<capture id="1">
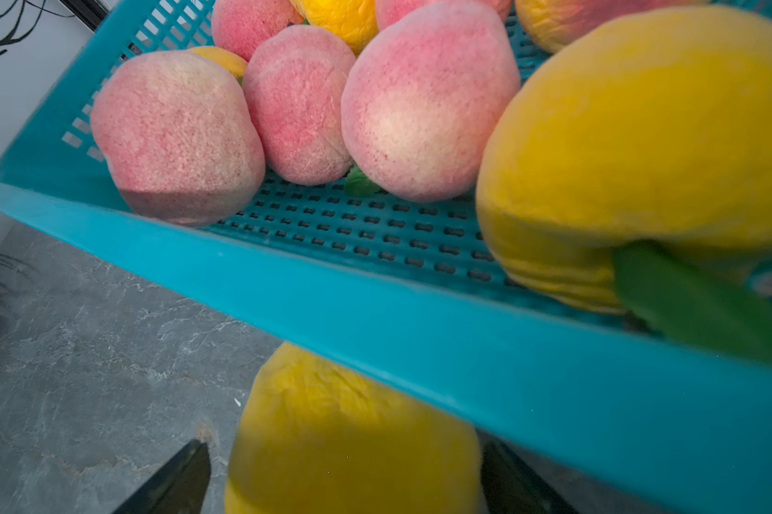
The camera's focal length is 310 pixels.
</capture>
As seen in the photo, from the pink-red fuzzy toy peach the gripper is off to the right.
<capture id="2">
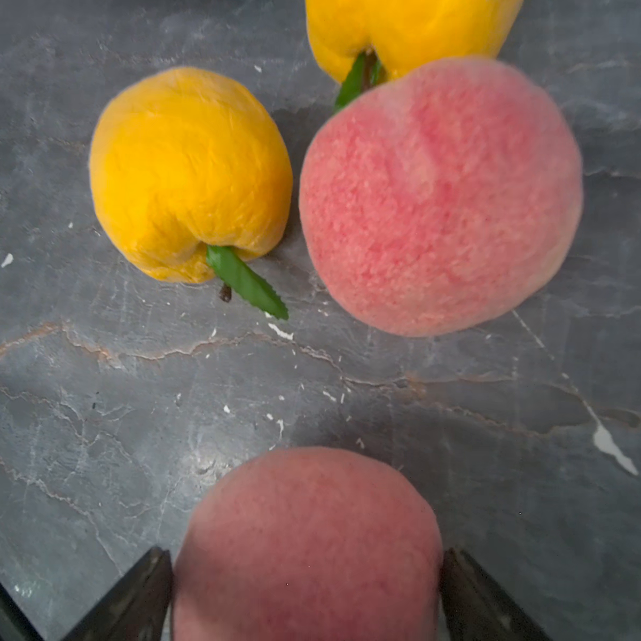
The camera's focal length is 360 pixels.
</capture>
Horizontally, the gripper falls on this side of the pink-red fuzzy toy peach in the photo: left
